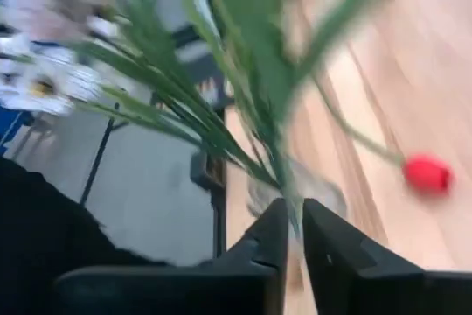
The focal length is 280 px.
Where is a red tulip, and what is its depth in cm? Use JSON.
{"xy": [427, 173], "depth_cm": 27.1}
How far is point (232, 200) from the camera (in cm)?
39.2
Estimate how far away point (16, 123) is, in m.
2.511
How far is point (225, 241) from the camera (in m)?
0.362
